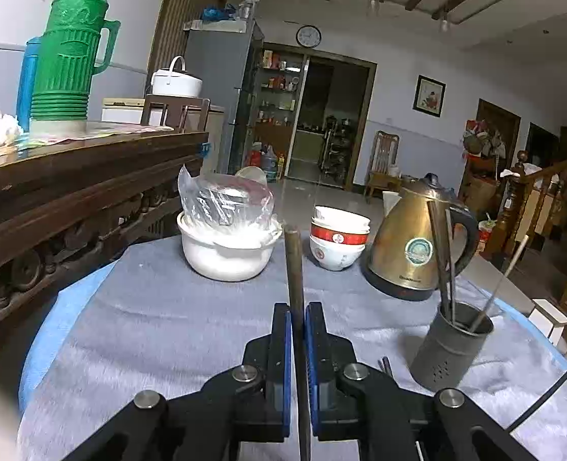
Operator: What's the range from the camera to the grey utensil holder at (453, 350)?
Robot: ~0.306 meters
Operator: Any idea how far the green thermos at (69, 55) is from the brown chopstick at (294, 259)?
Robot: ~0.579 meters
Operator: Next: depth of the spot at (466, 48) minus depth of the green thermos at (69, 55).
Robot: ~3.302 meters
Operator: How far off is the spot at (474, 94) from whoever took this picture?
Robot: ~4.065 meters
